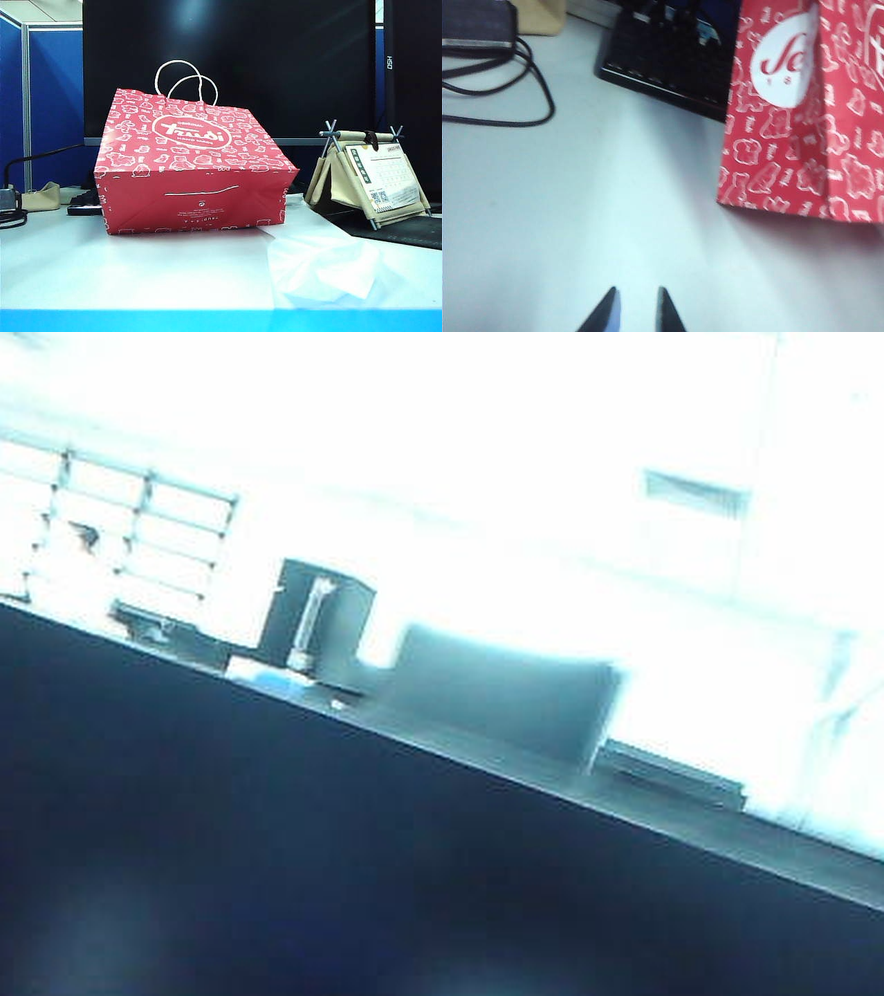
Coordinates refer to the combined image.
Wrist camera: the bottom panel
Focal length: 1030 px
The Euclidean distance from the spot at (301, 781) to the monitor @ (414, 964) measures 0.1 m.
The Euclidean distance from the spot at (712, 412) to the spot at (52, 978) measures 4.7 m.
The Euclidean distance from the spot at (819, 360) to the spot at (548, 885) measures 4.1 m.
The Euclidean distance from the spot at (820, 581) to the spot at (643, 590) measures 1.0 m.
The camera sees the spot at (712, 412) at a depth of 4.8 m.
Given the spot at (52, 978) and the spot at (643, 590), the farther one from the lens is the spot at (643, 590).
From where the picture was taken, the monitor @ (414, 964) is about 0.4 m away.
